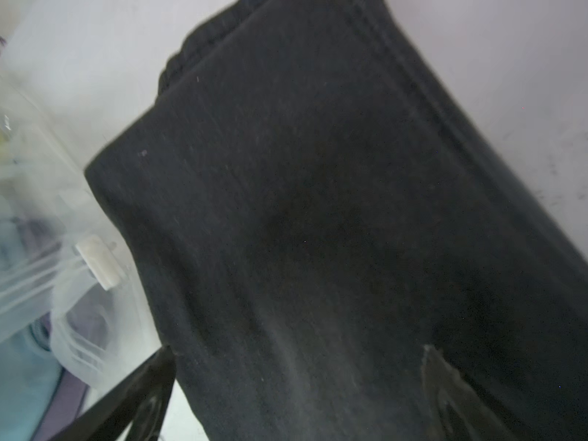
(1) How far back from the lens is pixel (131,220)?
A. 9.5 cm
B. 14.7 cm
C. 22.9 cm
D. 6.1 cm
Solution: B
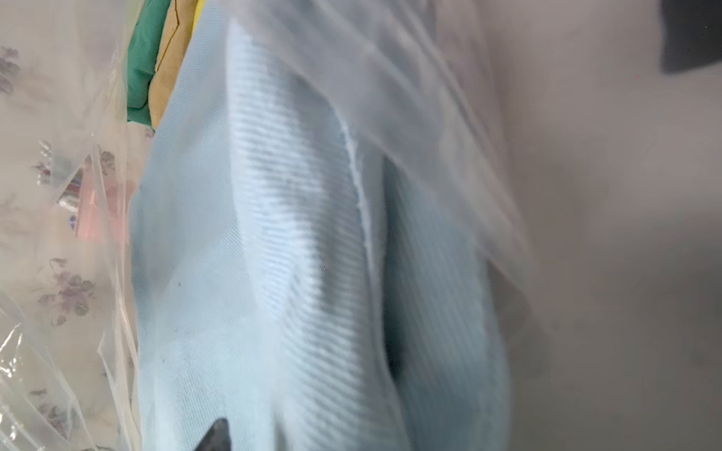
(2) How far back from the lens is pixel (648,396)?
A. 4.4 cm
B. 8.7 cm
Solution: B
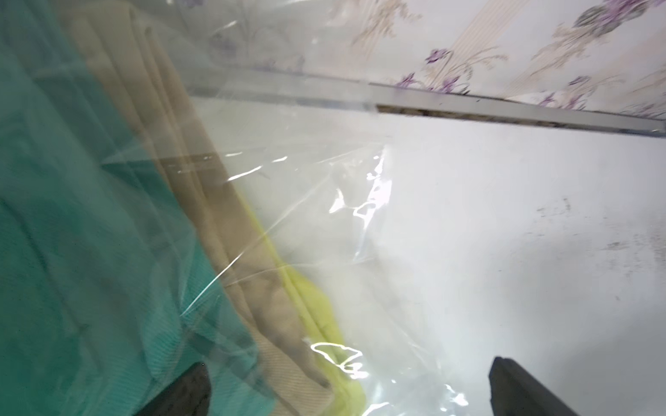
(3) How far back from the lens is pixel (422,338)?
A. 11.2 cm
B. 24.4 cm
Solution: B
